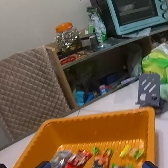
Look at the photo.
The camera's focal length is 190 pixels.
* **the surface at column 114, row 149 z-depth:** 38.9 cm
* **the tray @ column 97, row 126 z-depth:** 41.8 cm
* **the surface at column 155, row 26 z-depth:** 123.6 cm
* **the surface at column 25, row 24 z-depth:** 124.5 cm
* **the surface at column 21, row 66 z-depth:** 109.4 cm
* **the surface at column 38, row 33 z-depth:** 128.5 cm
